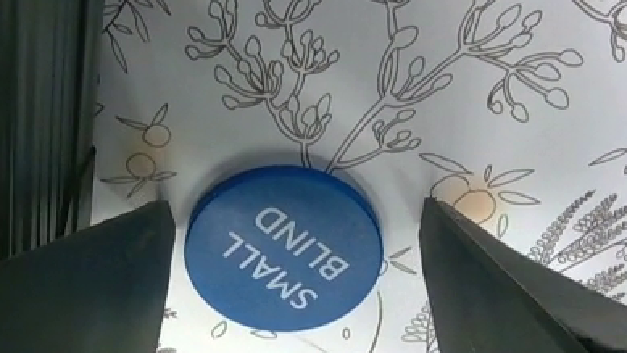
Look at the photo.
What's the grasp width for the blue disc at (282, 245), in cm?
Approximately 4.7 cm.
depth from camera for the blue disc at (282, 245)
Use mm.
Approximately 151 mm.
